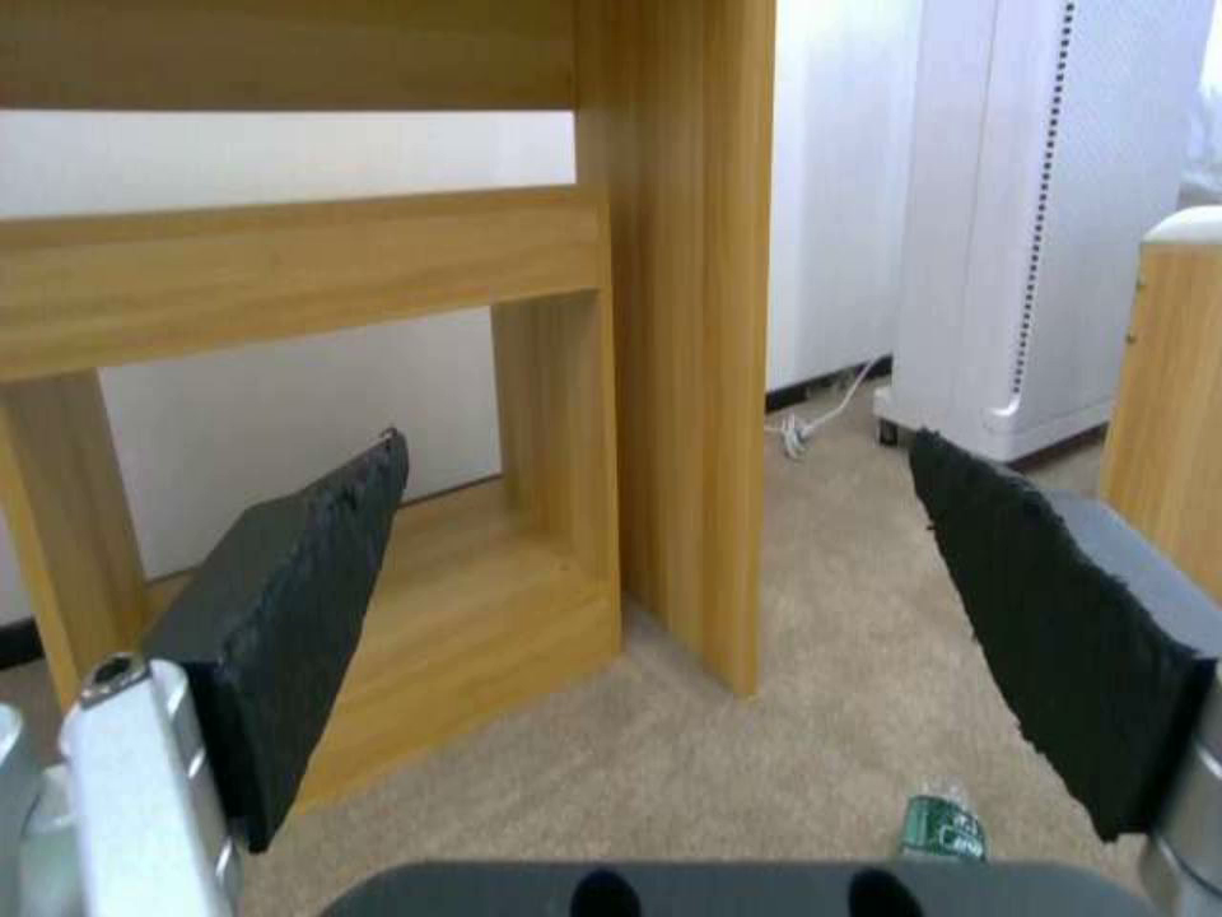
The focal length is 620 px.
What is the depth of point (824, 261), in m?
1.679
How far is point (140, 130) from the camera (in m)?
0.860
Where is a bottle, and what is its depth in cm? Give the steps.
Pixel: (943, 828)
Edges: (904, 819), (980, 823)
Size in the image = √((980 - 904)² + (823 - 819)²) = 76 px
True size ≈ 6.6 cm
Distance = focal length · true size / size in the image = 620 · 6.6 / 76 = 53.8 cm
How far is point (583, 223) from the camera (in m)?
0.706
